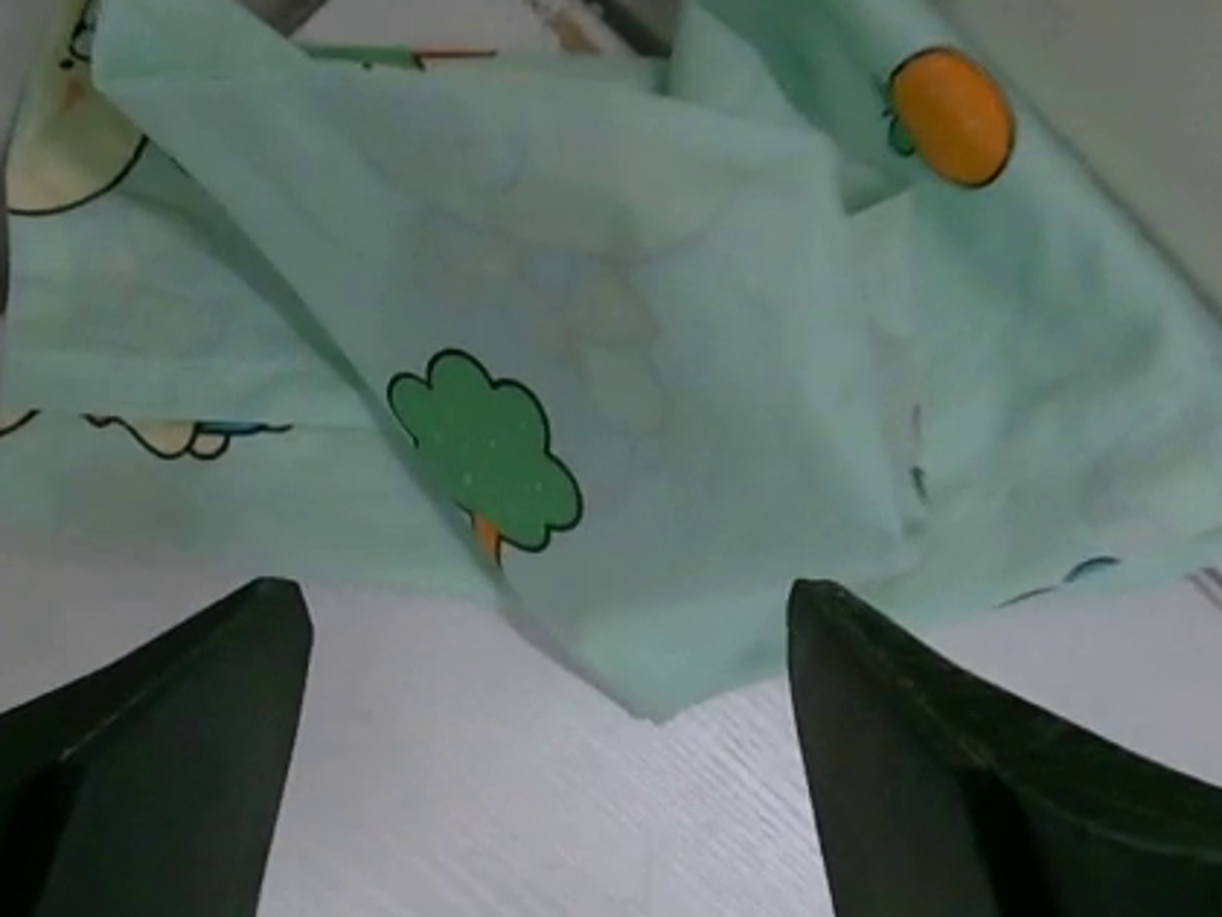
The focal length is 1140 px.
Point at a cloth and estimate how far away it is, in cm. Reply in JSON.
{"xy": [592, 344], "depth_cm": 21.5}
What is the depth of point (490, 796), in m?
0.274
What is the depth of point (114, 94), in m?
0.206
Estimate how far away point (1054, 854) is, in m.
0.066
